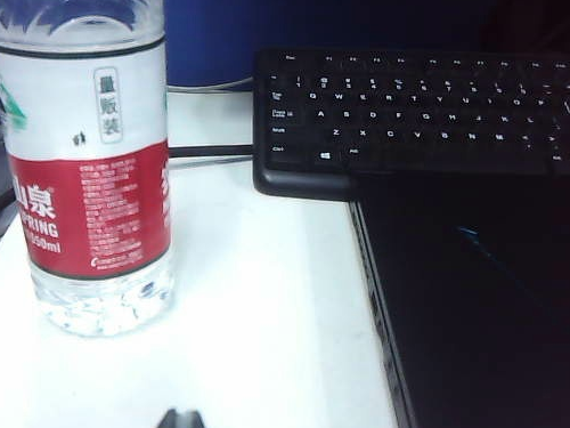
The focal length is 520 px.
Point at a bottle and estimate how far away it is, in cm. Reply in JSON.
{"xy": [70, 1], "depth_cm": 16.2}
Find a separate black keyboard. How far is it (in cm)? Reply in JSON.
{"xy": [341, 115], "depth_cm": 37.3}
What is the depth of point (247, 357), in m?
0.22
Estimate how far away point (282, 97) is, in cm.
38.5
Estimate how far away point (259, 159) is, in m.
0.35
